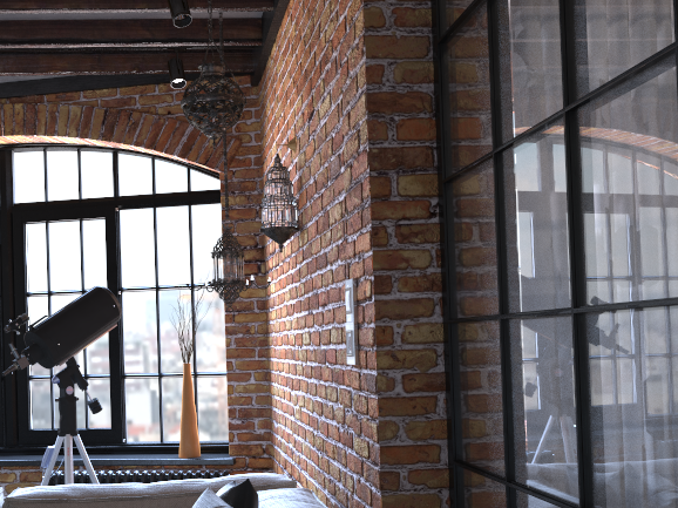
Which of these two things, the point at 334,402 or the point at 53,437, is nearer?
the point at 334,402

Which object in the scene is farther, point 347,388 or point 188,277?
point 188,277

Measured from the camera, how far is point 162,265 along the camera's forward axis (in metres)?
43.9

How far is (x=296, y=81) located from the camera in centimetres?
428

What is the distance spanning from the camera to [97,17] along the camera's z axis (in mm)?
4955

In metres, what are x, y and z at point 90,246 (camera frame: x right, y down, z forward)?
(-10.51, -0.32, 43.50)

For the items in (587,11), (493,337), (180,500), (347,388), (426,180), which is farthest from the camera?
(180,500)

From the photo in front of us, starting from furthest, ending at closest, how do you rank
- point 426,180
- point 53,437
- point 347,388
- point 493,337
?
point 53,437
point 347,388
point 426,180
point 493,337

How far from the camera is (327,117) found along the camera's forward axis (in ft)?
11.6

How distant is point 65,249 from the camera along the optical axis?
4332 centimetres

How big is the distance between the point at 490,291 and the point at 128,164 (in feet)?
140

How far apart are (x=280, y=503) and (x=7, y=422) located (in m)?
3.51

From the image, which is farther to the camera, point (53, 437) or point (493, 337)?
point (53, 437)

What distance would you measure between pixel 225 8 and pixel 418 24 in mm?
1847

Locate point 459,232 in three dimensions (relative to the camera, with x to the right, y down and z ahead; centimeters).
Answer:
(31, -5, 275)

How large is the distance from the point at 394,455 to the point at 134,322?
41.8 metres

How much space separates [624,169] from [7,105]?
4.93 meters

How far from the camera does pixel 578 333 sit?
1.97 metres

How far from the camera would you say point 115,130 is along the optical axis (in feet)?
19.4

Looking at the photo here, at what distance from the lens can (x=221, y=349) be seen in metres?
43.8

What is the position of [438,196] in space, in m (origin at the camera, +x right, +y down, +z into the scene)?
(0.27, -0.16, 2.90)

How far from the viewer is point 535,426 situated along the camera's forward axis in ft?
7.27

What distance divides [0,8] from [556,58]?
3.05 m
